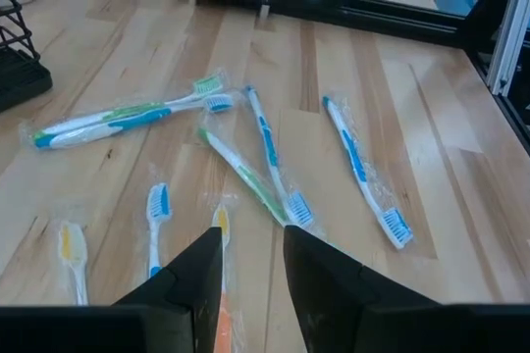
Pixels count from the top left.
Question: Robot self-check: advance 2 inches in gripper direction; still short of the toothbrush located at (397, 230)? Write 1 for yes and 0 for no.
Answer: 1

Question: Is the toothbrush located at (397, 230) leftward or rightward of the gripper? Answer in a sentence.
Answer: Relative to the gripper, the toothbrush located at (397, 230) is on the right.

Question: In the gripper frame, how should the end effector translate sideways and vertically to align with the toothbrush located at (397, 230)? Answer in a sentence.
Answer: The alignment correction needed for the toothbrush located at (397, 230) in the gripper's frame is 4.8 inches to the right and 2.6 inches down.

